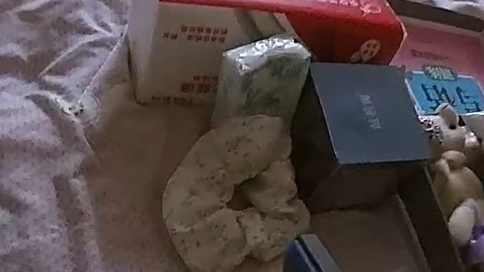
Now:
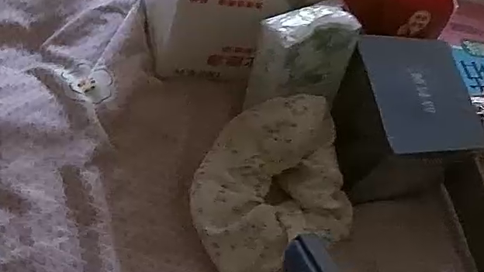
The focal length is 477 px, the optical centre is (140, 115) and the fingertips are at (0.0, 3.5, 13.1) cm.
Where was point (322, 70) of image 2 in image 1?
[278, 94]
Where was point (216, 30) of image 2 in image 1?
[187, 61]
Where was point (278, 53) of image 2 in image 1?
[236, 80]
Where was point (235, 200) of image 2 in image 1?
[200, 204]
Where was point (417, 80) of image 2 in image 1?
[365, 101]
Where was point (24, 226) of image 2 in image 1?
[22, 224]
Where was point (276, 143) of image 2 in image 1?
[235, 157]
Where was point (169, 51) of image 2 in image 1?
[147, 80]
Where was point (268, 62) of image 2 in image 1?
[228, 87]
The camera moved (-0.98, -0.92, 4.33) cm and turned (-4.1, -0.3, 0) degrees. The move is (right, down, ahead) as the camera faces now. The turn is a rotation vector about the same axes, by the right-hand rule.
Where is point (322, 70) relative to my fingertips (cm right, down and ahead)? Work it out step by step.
Same point in image 1: (278, 94)
Lens distortion: too large to triangulate
Depth ≈ 23.2 cm
Right of the camera ≈ 9.4 cm
Down from the camera ≈ -2.3 cm
Offset = (right, down, depth) - fingertips = (9.4, -2.3, 23.2) - (0.0, 3.5, 13.1) = (9.4, -5.8, 10.1) cm
Would closing now pinch that exact spot? no
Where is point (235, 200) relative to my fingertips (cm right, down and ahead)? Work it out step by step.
Same point in image 1: (200, 204)
Lens distortion: small
Corrected for the turn = (200, 204) rotated by (4.1, 0.3, 0) degrees = (202, 169)
Shift in x = 202 - 235 = -33 px
Pixels from centre = 202 - 140 = 62 px
Depth = (focal length · move right - pixels from centre · move ahead) / shift = (477 · (-0.98) - 62 · 4.33) / (-33) = (-467.46 - 268.46) / (-33) = -735.92 / (-33) = 22.3 cm
Right of the camera = (x - centre x) · depth / focal length = (235 - 140) · 22.3 / 477 = 4.4 cm
Down from the camera = (y - centre y) · depth / focal length = (200 - 115) · 22.3 / 477 = 4.0 cm
Offset = (right, down, depth) - fingertips = (4.4, 4.0, 22.3) - (0.0, 3.5, 13.1) = (4.4, 0.5, 9.2) cm
Would closing now pinch that exact spot? no
